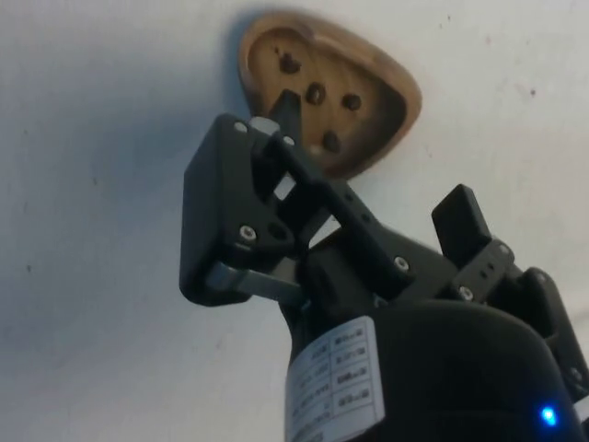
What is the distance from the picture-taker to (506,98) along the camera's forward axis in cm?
30.9

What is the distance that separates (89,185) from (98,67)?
64mm

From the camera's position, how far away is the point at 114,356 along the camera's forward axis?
37.5 cm

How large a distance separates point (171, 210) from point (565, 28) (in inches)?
8.93

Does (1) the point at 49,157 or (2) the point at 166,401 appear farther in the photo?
(2) the point at 166,401

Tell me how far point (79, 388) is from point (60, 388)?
0.012m

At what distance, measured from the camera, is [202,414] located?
441 mm

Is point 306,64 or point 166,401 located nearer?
point 306,64

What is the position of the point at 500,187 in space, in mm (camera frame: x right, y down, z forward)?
(127, -27, 352)

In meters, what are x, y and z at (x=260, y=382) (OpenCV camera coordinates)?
(-0.027, 0.117, 0.431)

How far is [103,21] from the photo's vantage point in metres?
0.237

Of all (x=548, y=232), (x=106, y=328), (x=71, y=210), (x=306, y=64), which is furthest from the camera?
(x=548, y=232)

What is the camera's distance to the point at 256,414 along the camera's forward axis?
458mm

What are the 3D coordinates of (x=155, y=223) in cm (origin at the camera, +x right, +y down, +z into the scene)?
(-7.8, -0.4, 31.1)

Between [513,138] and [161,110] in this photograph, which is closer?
[161,110]

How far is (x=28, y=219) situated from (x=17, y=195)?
16 millimetres

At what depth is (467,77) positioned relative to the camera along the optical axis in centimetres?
29.5

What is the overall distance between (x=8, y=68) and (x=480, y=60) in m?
0.224

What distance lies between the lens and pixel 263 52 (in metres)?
0.252

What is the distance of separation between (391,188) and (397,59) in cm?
8.1

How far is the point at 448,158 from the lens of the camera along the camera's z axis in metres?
0.328

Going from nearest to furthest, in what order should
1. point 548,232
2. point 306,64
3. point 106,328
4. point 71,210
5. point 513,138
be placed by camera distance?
point 306,64 < point 71,210 < point 513,138 < point 106,328 < point 548,232

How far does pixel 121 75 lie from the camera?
25.4 centimetres
